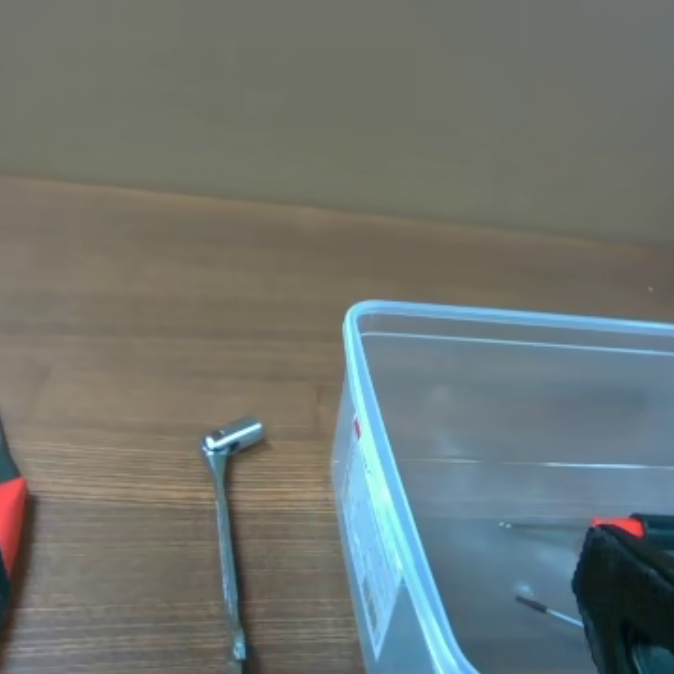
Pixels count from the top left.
The forward offset of the wrench from the gripper's fingertips along the approach axis is 201 mm.
The side offset from the fingertips to the wrench works out to 28 mm to the left.
